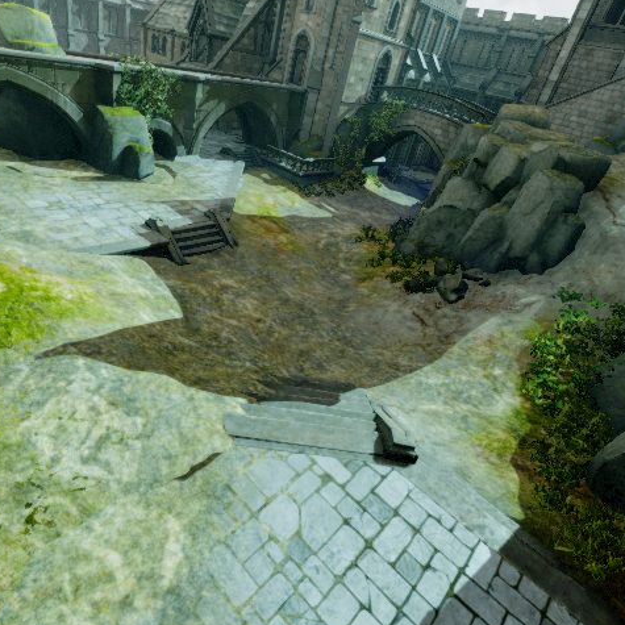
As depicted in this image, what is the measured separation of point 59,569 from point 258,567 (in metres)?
3.02

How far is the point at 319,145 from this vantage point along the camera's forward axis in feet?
105

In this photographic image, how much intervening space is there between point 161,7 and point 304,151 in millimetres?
23918

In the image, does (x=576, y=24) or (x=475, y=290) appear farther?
(x=576, y=24)

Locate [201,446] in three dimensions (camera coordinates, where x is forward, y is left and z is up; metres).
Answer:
(8.61, 2.28, -2.69)

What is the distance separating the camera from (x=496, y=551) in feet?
28.0

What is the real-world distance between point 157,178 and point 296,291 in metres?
10.8

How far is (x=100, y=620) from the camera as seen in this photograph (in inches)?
236

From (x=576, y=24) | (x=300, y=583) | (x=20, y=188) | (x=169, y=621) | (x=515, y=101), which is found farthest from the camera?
(x=515, y=101)

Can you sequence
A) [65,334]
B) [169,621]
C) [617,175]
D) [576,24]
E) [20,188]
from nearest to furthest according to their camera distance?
[169,621], [65,334], [20,188], [617,175], [576,24]

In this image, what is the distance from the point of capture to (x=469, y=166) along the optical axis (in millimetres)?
23125

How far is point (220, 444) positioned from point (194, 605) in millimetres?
2869

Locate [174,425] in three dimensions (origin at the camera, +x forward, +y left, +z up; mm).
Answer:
(8626, 2868, -2292)

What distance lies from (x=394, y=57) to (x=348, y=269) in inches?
867

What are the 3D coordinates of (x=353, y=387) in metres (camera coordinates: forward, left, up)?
(12.53, -1.12, -2.11)

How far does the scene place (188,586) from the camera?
6.63 m

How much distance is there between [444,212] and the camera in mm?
21471

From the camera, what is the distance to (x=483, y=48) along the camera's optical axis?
48.3 m

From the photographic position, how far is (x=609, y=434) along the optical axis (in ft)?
39.4

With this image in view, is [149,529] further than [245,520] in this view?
No

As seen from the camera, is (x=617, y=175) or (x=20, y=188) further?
(x=617, y=175)

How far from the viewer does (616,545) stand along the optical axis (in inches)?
348

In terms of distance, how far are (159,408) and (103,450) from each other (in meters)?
1.40
